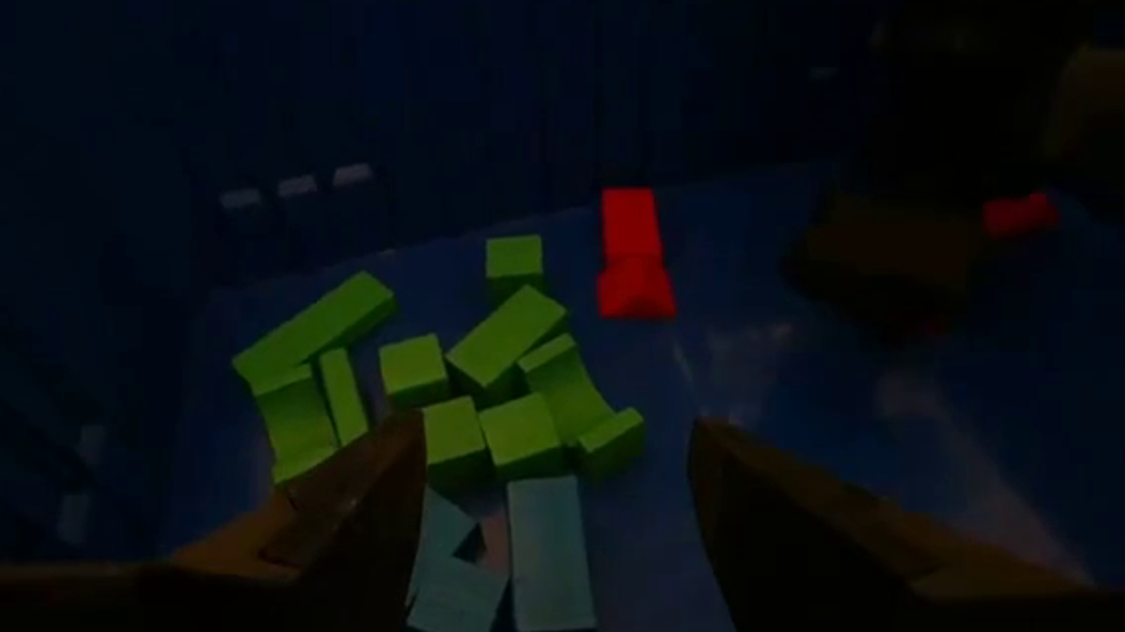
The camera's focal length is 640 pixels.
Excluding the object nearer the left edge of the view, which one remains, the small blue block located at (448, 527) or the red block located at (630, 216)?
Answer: the red block
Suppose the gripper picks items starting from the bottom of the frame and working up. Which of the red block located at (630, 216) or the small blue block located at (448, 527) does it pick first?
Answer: the small blue block
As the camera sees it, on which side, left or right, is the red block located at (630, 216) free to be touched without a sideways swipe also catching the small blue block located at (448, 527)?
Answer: right
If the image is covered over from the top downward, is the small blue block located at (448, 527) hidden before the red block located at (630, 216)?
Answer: no
